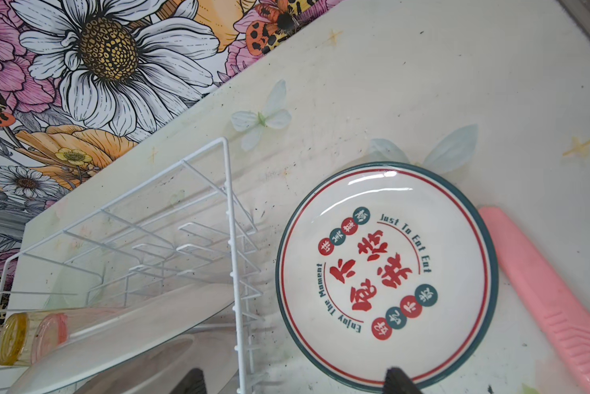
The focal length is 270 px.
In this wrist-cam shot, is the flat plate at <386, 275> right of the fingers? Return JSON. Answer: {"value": true}
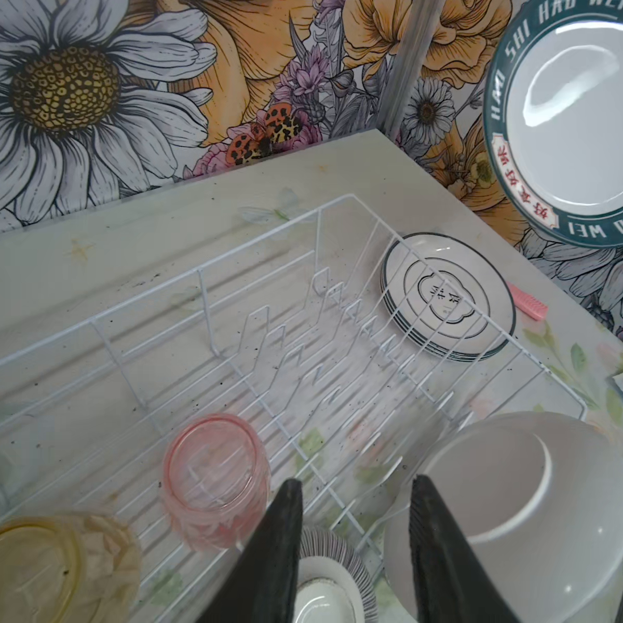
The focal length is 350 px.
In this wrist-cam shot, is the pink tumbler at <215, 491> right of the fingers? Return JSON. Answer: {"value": false}
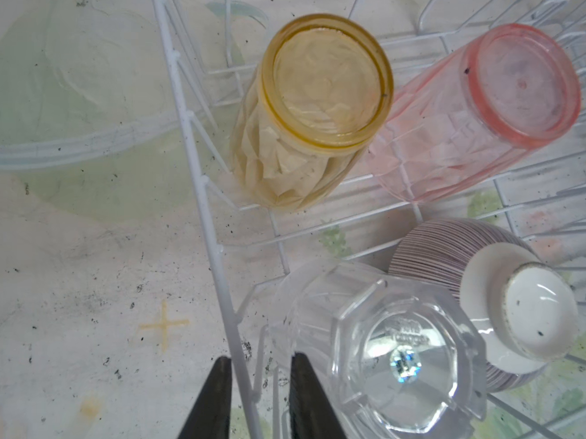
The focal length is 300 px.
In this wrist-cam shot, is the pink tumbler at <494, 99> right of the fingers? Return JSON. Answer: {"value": true}
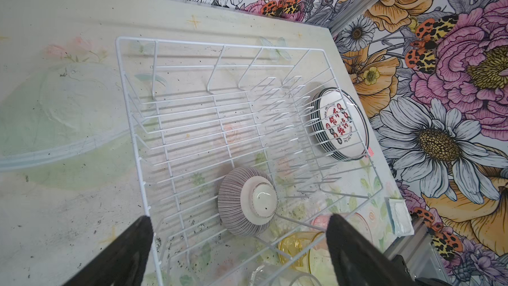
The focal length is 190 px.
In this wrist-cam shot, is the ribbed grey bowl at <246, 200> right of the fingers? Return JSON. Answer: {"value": true}
